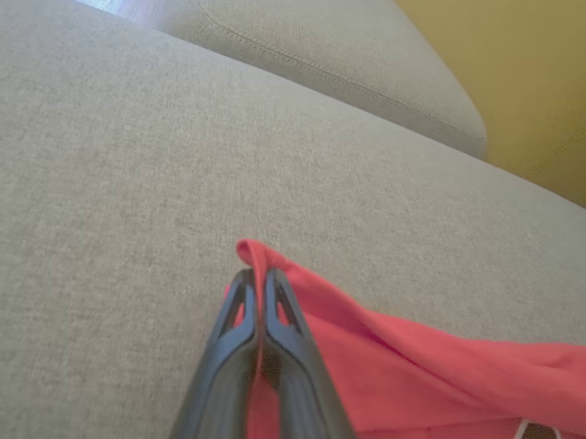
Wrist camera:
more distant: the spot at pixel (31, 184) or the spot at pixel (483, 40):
The spot at pixel (483, 40)
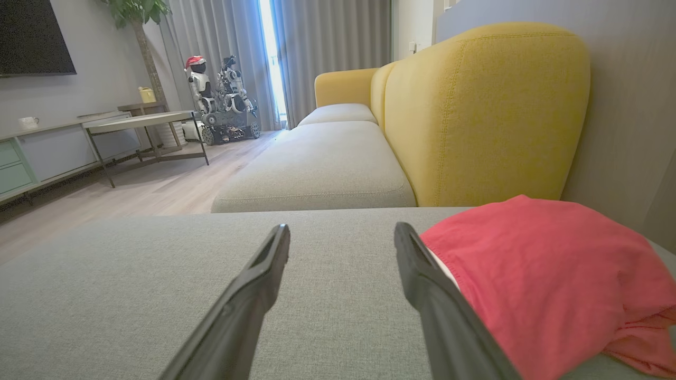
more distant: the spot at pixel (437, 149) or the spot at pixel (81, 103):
The spot at pixel (81, 103)
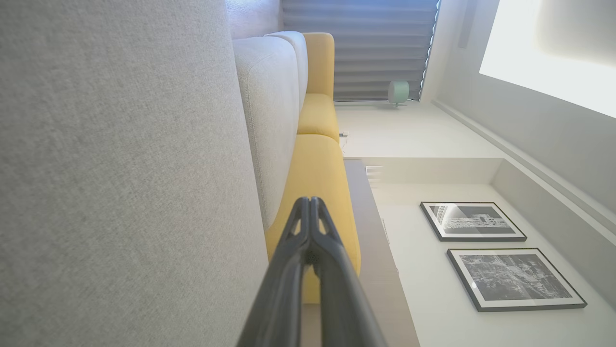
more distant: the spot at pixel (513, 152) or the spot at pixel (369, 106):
The spot at pixel (369, 106)
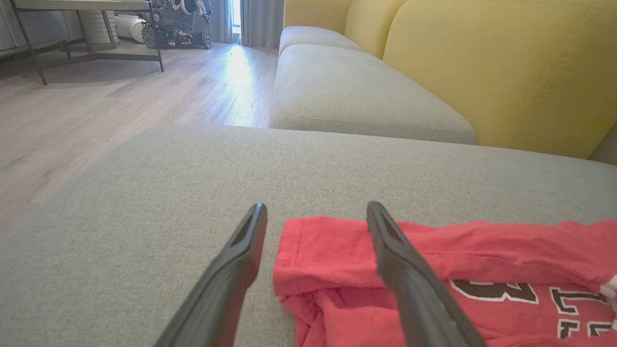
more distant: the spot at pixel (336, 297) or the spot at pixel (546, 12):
The spot at pixel (546, 12)
